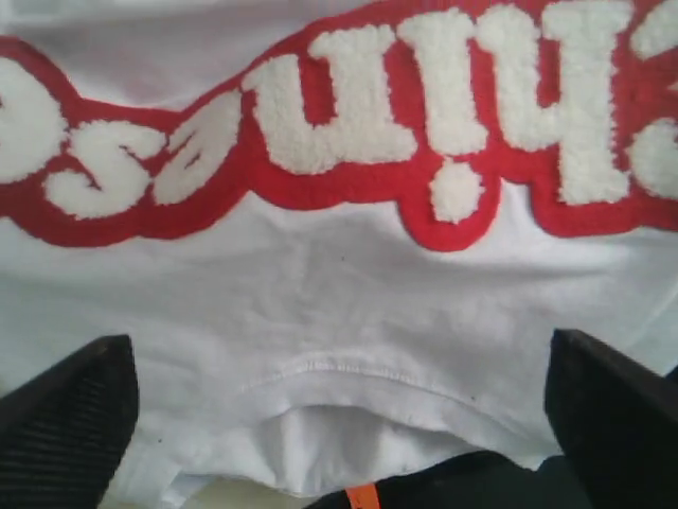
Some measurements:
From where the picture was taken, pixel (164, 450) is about 23.2 cm away.
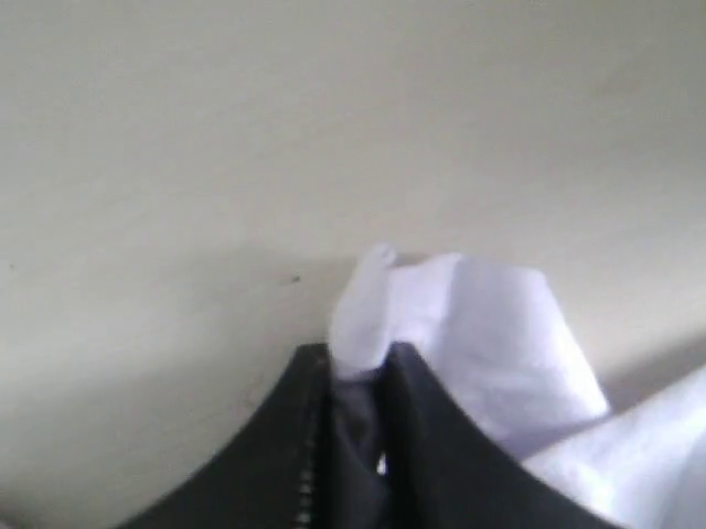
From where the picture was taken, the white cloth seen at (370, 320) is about 12.8 cm away.
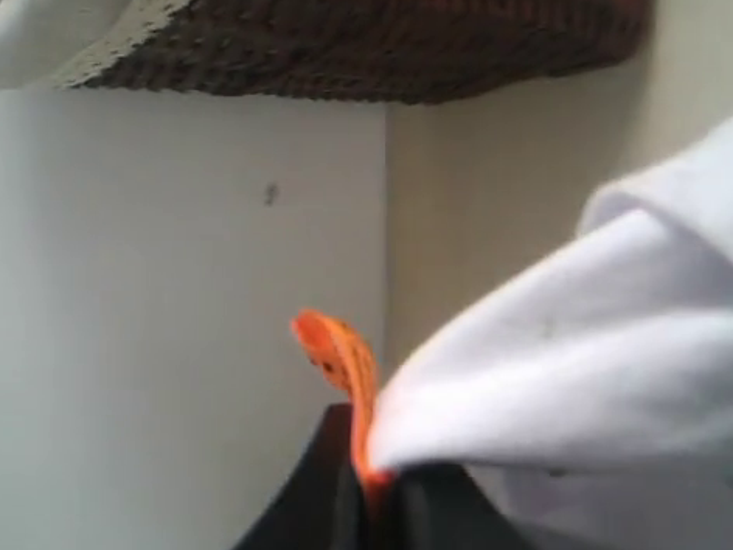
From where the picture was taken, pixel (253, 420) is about 64.8 cm away.
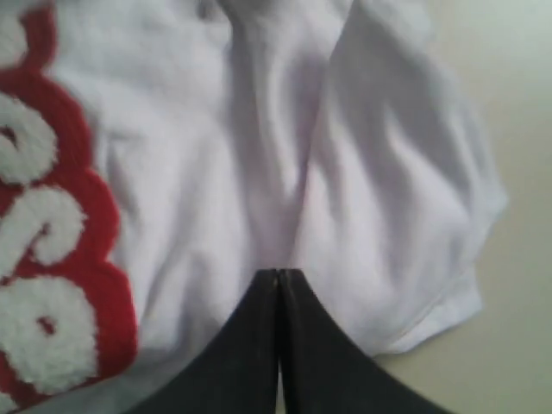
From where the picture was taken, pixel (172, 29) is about 20.2 cm away.
